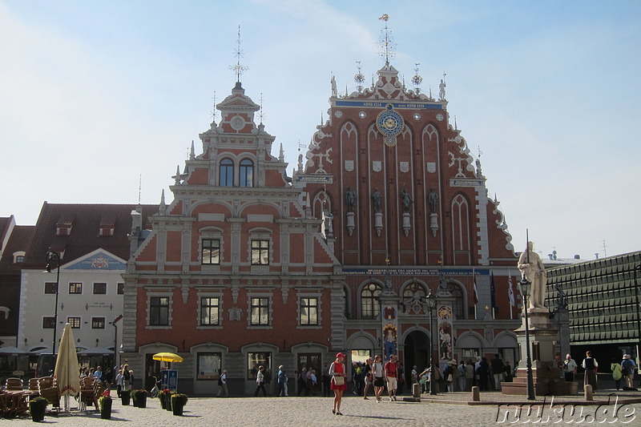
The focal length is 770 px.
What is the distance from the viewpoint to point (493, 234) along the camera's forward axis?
49250 mm

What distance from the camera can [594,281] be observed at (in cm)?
5697

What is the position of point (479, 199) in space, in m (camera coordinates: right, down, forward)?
(10.31, -0.93, 49.66)

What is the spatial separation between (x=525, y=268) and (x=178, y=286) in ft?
64.0

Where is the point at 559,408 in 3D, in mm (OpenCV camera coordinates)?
(6409, 5217, 20531)

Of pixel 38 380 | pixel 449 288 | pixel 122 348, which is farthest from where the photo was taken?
pixel 449 288

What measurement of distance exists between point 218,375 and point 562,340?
734 inches

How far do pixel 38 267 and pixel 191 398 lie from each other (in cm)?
2568

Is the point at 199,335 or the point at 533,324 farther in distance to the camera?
the point at 199,335

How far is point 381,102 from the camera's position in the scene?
1973 inches

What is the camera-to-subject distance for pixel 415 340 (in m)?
44.2

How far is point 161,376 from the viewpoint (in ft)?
110

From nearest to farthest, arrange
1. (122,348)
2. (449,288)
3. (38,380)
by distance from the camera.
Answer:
(38,380) < (122,348) < (449,288)

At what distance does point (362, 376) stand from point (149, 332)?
1138 cm

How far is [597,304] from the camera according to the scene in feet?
185

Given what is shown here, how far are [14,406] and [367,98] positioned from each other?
3329cm

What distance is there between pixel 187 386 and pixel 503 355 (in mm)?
18429

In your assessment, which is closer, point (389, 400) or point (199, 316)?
point (389, 400)

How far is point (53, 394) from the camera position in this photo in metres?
23.8

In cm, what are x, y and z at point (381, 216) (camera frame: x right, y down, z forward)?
(384, 20, 4806)

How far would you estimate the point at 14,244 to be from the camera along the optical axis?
198 feet

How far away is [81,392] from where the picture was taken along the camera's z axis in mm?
25594

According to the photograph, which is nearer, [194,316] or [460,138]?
[194,316]
